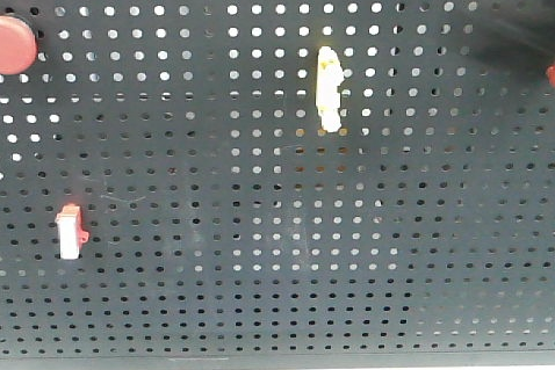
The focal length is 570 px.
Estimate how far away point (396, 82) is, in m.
0.399
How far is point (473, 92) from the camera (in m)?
0.407
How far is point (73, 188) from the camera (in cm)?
43.2
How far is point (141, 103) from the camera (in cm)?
40.2
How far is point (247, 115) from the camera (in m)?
0.411
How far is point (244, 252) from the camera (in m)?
0.463
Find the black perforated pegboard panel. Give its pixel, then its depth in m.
(160, 95), 0.399 m
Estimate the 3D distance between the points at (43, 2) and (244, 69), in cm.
13.7
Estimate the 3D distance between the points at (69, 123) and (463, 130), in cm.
28.6
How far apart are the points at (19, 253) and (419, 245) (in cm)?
32.2
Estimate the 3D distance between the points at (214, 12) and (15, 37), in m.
0.125
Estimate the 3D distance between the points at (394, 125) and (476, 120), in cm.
6.1
